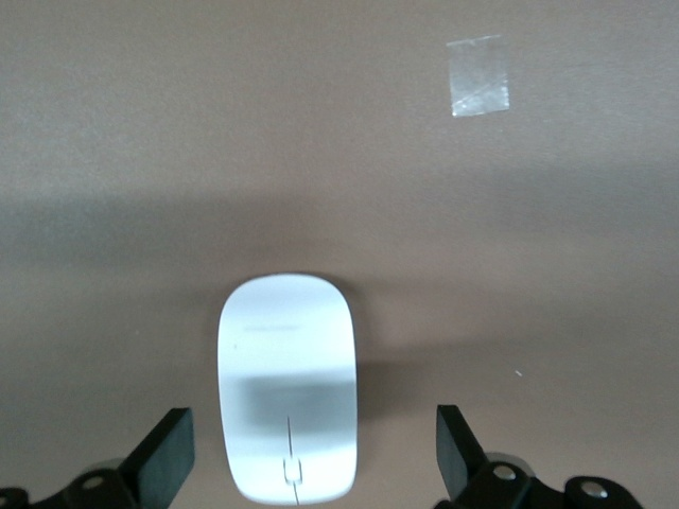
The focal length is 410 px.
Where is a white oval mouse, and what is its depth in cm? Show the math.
Position in the image: (286, 352)
Endpoints: (219, 390), (355, 387)
Span in pixels = sqrt((355 - 219)^2 + (390 - 387)^2) = 136 px
Actual span ≈ 6.0 cm
Depth = focal length * actual span / span in pixels = 410 * 6.0 / 136 = 18.1 cm
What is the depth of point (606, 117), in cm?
17.4
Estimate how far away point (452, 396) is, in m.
0.202
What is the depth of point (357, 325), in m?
0.192
